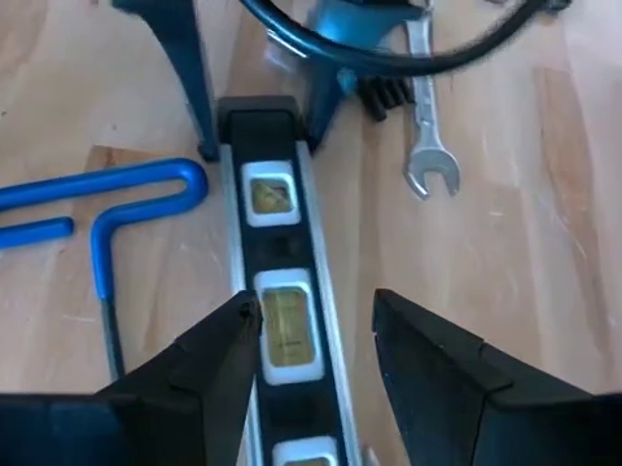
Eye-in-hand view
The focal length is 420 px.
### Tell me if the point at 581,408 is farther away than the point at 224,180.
No.

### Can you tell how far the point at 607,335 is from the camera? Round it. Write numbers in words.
Twenty centimetres.

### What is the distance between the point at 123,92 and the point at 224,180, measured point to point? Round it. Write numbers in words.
Eight centimetres.

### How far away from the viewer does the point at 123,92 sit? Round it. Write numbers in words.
Twenty-one centimetres.

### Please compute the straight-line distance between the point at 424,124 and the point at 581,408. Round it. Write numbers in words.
Twenty centimetres.

